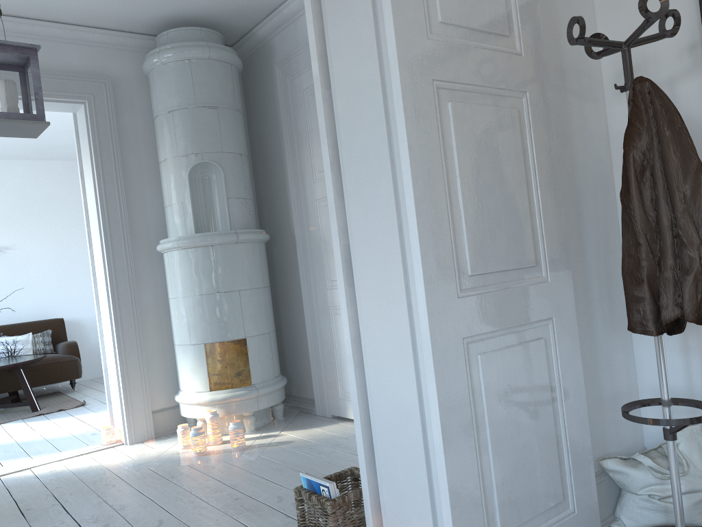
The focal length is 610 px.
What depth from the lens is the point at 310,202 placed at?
13.6ft

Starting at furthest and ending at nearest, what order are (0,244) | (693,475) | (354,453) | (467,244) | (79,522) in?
(0,244)
(354,453)
(79,522)
(693,475)
(467,244)

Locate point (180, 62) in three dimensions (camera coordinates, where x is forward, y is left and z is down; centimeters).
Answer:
(400, 112, -140)

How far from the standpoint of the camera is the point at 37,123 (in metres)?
2.39

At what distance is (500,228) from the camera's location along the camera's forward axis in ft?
5.91

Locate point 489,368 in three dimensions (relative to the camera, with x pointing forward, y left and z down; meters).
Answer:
(1.73, -0.39, 0.27)

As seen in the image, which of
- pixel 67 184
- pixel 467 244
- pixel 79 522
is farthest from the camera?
pixel 67 184

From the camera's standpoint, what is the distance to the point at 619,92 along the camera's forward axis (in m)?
2.30

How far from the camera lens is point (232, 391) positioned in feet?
13.0

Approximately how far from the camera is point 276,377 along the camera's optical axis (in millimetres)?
4207

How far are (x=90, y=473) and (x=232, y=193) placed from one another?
6.30 ft

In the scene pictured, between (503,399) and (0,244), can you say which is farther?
(0,244)

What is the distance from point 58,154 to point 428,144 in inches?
275

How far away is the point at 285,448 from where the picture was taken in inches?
141

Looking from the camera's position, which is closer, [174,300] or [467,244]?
[467,244]

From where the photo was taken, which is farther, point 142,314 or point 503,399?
point 142,314

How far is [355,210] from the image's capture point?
5.99 ft

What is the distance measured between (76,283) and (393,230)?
7.02 metres

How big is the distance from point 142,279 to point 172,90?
4.28ft

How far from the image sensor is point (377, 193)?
1737 millimetres

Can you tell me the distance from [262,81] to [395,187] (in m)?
3.24

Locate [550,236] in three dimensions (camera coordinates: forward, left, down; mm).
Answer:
(1946, -637, -122)

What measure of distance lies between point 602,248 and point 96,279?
3437mm
